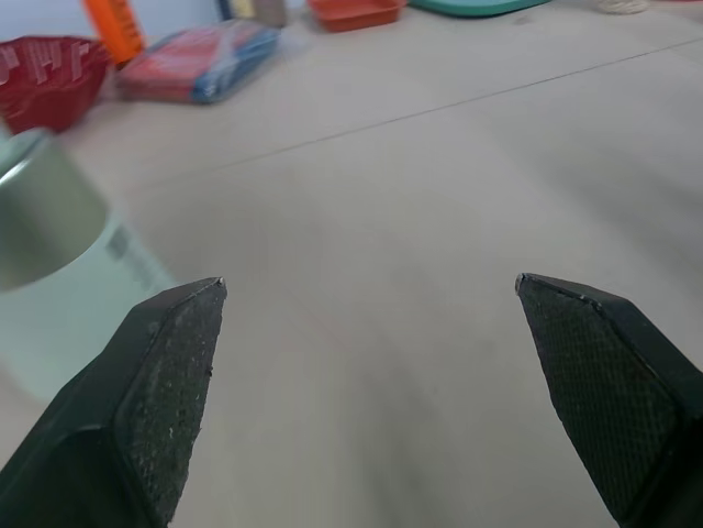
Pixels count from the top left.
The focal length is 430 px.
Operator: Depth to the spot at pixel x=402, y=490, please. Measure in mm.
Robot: It's about 140mm away.
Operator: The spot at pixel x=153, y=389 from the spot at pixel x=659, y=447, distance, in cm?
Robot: It's about 7.3cm.
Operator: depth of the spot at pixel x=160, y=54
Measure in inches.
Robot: 17.4in from the camera.
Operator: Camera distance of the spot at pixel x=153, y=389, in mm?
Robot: 63mm or so.
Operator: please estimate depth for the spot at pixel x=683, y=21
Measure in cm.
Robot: It's roughly 44.9cm from the lens.
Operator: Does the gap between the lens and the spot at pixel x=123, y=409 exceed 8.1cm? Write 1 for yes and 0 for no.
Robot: 0
